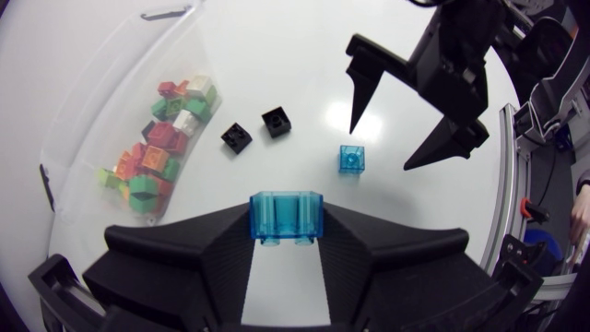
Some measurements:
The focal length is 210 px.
<question>Need the farther of pixel x=253, y=154 and the translucent blue duplo brick at x=287, y=212 from the camera.</question>
<answer>pixel x=253, y=154</answer>
<question>Need the farther of pixel x=315, y=225 and pixel x=395, y=92 from the camera.</question>
<answer>pixel x=395, y=92</answer>
<question>Need the farther of pixel x=455, y=150 and pixel x=270, y=323 from the camera.</question>
<answer>pixel x=270, y=323</answer>
<question>Need the farther of pixel x=296, y=12 and pixel x=337, y=192 from the camera.</question>
<answer>pixel x=296, y=12</answer>
<question>Calculate the distance from pixel x=337, y=192 to pixel x=296, y=12. Answer in inches. Number only.</question>
<answer>16.4</answer>
<question>Distance between the translucent blue duplo brick at x=287, y=212 and pixel x=270, y=323 please
Answer in inches. Number only.</question>
<answer>8.9</answer>
<question>Checking: how far is pixel x=315, y=225 from pixel x=253, y=154? Answer in inches. Number only.</question>
<answer>8.5</answer>
<question>how far is pixel x=455, y=150 from pixel x=395, y=92 in real life
Answer in inches. Number only.</question>
<answer>7.3</answer>
